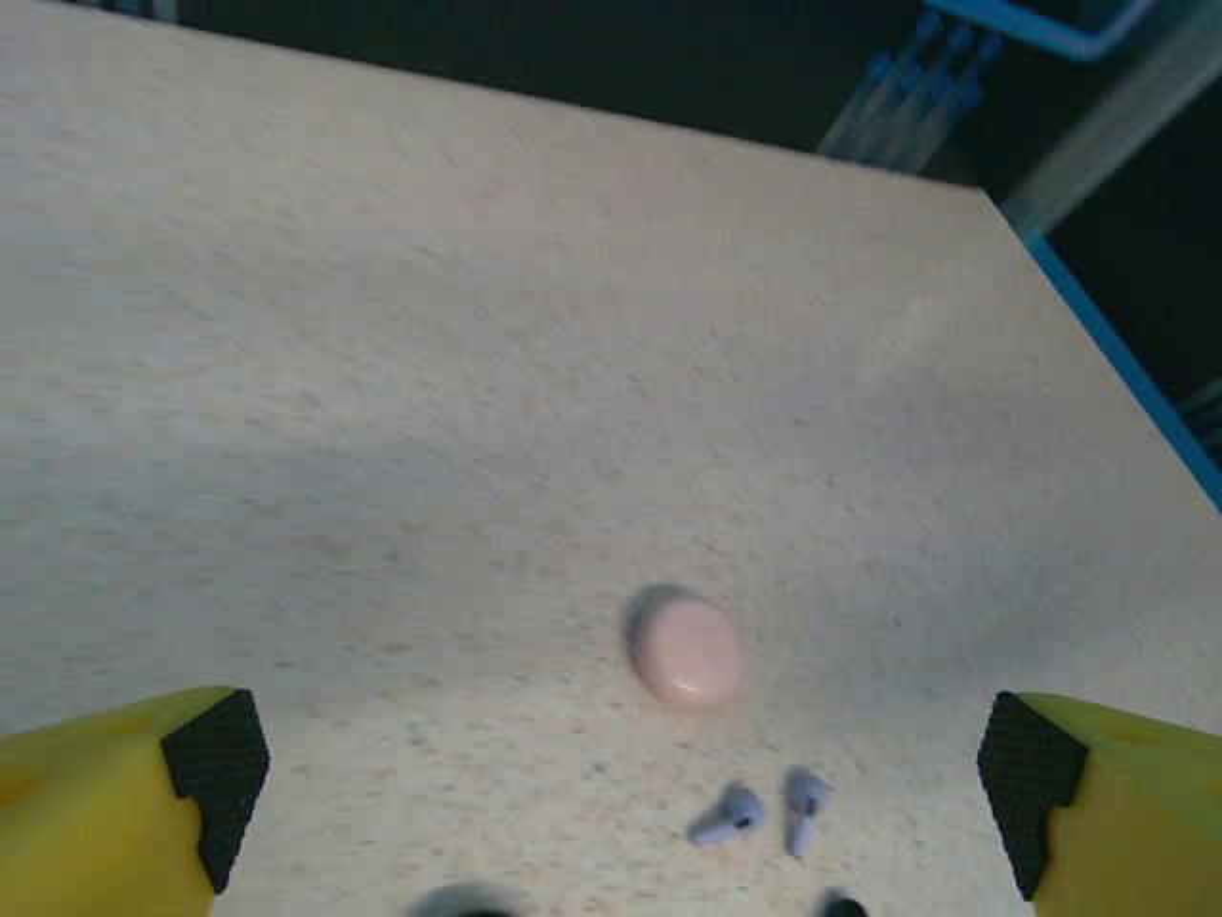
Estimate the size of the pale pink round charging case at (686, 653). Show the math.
Physical size: about 4.7 cm
Endpoints: (686, 595), (686, 707)
Apparent size = 707 - 595 = 112 px
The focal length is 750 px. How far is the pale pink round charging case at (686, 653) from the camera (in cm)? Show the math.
Distance = focal length * physical size / apparent size = 750 * 4.7 / 112 = 31.5 cm
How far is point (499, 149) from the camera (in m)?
0.484
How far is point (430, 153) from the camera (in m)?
0.455
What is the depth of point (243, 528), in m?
0.288
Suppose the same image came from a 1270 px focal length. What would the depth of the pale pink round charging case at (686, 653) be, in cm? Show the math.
Distance = focal length * physical size / apparent size = 1270 * 4.7 / 112 = 53.3 cm
